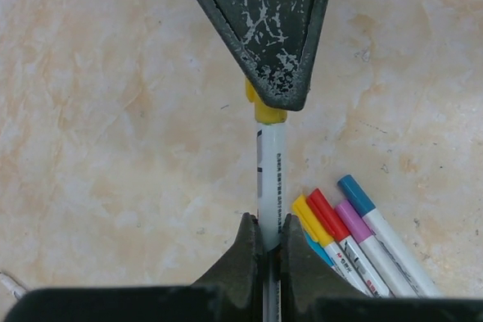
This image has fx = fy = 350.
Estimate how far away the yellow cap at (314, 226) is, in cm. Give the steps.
Physical size ≈ 3.9 cm
Opposite edges: (296, 200), (327, 245)
Apparent size = √((327 - 296)² + (245 - 200)²) = 55 px
Depth = focal length · physical size / apparent size = 350 · 3.9 / 55 = 24.8 cm
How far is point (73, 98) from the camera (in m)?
0.351
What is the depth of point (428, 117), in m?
0.247
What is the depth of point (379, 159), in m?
0.254
